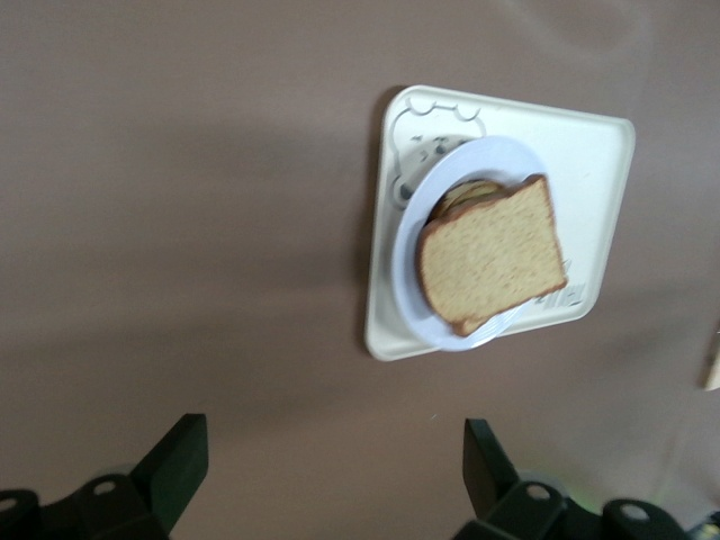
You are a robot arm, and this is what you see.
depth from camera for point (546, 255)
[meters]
approx. 0.417 m
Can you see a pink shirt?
no
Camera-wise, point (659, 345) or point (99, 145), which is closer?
point (99, 145)
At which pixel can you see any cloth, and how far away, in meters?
can't see any cloth
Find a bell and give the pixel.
no bell in this image
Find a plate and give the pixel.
(406, 284)
